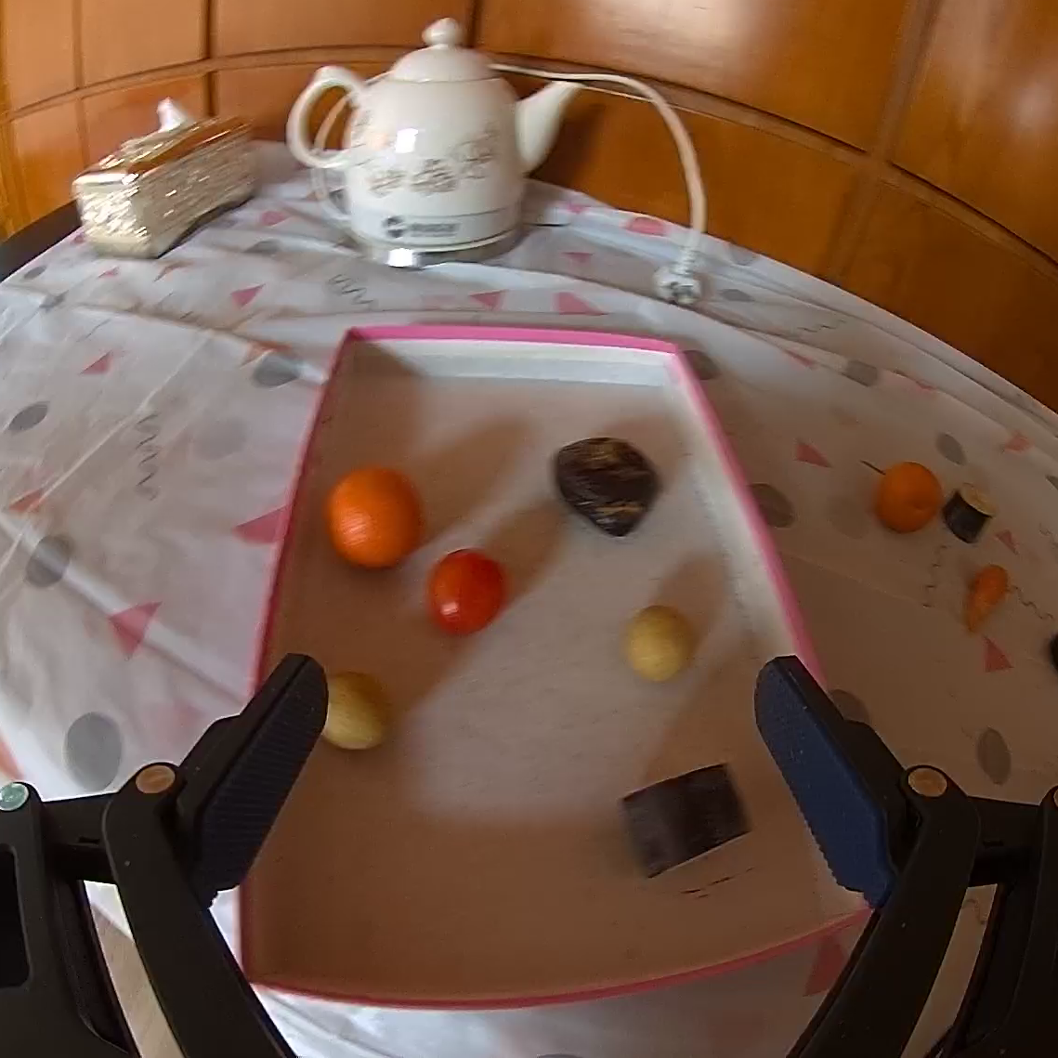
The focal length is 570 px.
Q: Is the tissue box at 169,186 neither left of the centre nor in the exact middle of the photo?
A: no
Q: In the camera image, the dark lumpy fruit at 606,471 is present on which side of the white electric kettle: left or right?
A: right
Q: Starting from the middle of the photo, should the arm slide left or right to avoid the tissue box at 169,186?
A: right
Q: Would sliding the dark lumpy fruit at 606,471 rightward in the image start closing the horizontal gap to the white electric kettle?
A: no
